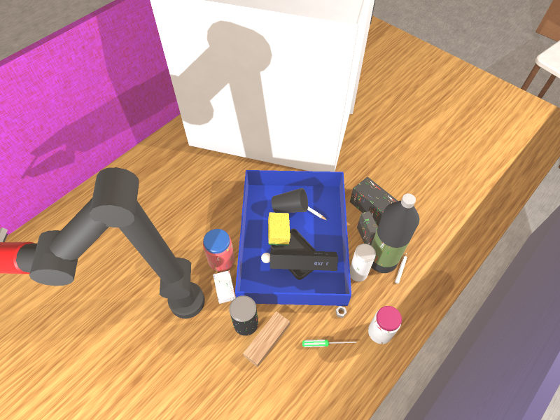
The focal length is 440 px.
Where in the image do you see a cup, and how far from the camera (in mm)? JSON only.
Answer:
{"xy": [290, 201], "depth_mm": 1276}

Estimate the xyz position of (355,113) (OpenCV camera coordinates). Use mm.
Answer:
(272, -350, 1575)

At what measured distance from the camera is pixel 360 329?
1.150 metres

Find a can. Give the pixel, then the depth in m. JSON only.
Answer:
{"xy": [243, 315], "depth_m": 1.046}

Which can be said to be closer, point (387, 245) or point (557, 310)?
point (557, 310)

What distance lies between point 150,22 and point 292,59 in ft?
1.530

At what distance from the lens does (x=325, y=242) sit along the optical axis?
1287 mm

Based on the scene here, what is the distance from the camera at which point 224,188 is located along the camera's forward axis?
1.396 metres

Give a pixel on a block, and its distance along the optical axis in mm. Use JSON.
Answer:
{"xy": [267, 339], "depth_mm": 1110}

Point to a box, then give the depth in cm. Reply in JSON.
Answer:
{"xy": [367, 227], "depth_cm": 122.9}

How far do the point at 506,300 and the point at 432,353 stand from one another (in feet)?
1.608

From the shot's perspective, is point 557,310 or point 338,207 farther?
point 338,207

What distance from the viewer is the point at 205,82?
4.029 ft

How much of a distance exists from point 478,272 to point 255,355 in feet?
4.342

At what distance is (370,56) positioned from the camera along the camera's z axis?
5.718ft

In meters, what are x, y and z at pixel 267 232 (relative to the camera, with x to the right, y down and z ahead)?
(-0.037, 0.066, 1.306)

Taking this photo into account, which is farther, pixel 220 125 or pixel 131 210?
pixel 220 125

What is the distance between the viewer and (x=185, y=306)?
114.1 centimetres

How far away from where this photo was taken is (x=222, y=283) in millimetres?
1196

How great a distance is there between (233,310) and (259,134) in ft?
1.846

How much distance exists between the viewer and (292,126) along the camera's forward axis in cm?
128.0
